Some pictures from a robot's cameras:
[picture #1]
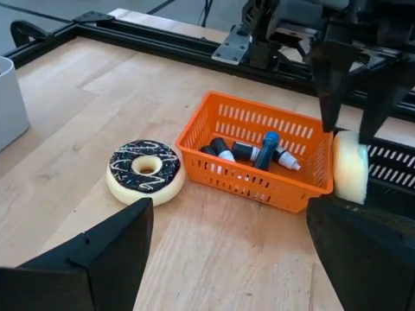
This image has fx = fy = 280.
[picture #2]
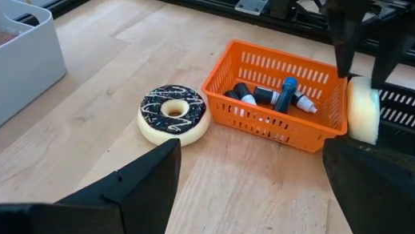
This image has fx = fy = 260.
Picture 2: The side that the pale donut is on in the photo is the right.
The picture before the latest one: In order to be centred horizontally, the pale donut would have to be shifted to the left.
